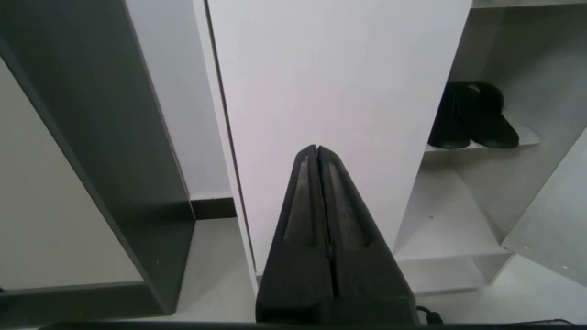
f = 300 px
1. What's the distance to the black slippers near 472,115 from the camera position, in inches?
18.9
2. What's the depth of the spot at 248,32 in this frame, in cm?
26.5
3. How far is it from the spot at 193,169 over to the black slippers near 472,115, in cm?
55.4
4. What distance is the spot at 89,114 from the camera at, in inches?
14.4
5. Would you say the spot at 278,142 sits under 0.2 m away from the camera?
no
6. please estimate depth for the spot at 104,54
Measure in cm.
40.2
